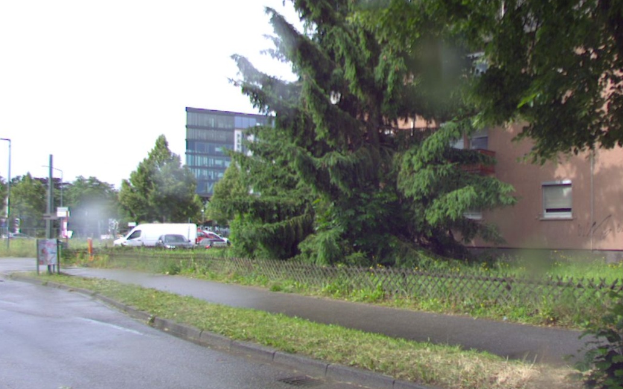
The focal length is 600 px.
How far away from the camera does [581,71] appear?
513cm

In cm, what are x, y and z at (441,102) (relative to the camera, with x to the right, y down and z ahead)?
(435, -300, 1980)

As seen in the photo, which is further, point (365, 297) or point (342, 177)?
point (342, 177)

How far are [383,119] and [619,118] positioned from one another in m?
14.8

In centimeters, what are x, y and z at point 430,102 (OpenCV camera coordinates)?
(399, -299, 1985)

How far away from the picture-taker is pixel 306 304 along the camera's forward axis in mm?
12301

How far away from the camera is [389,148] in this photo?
20.8 m

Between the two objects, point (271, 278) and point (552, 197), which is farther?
point (552, 197)

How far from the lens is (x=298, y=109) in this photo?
18792 millimetres

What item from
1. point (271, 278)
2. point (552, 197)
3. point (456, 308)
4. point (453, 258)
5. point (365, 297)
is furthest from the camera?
point (552, 197)

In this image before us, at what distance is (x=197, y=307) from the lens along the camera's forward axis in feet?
40.9

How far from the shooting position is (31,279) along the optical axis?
70.3 feet

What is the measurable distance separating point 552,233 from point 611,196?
2629 mm

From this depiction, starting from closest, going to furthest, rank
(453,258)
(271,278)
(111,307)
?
1. (111,307)
2. (271,278)
3. (453,258)

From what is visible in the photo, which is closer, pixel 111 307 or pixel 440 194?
pixel 111 307

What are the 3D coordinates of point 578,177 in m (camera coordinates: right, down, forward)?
(9.94, -0.63, 21.48)

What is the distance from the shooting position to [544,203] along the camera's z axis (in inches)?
887

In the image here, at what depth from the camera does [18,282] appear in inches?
838

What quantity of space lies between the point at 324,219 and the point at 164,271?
592 centimetres

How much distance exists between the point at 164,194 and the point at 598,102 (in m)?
80.9

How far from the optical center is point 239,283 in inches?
670

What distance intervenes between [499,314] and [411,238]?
36.2ft

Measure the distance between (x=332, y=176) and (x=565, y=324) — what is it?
31.7 feet
